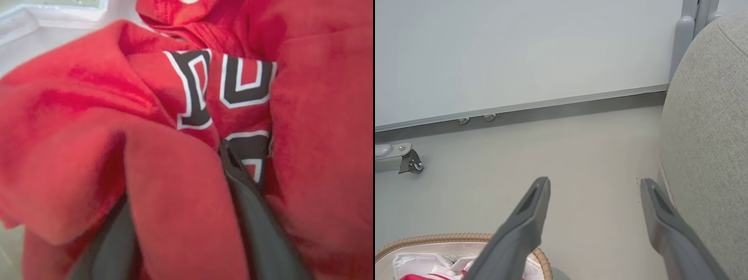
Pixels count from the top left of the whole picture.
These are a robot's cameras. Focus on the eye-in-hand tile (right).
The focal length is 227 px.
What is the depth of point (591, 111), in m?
0.679
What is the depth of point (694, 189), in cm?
24.1
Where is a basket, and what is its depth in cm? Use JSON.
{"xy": [429, 239], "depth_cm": 32.0}
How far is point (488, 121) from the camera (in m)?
0.723
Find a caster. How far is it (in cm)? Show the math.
Position in the image: (407, 162)
Opposite edges: (410, 171), (411, 149)
Apparent size = sqrt((411 - 410)^2 + (171 - 149)^2) = 22 px
Actual size ≈ 6.0 cm
Depth = focal length * actual size / apparent size = 227 * 6.0 / 22 = 61.9 cm
